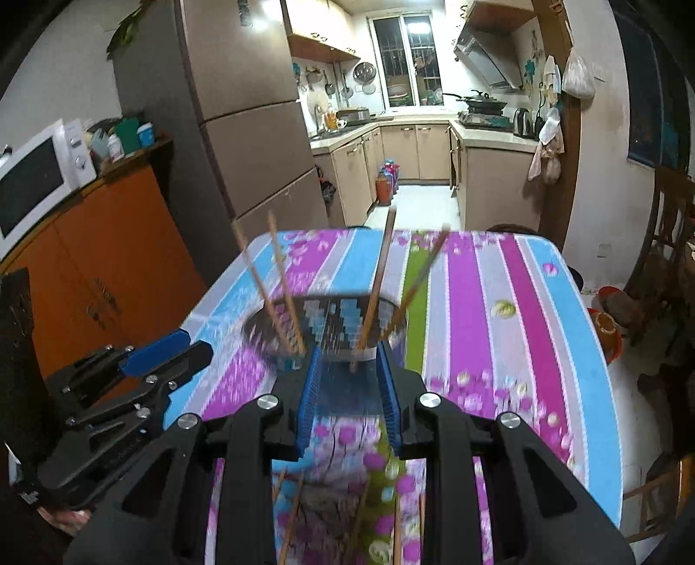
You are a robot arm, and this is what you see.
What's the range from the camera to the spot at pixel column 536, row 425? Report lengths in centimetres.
around 22.8 cm
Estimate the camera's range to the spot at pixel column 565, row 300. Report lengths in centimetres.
around 35.5 cm
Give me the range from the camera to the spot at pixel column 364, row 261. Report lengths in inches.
around 21.2 in
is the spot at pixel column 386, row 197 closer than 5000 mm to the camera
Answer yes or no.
yes
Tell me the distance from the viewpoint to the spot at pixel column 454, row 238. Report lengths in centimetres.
around 54.9 cm
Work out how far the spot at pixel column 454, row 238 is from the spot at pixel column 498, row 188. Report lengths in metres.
around 1.102 m
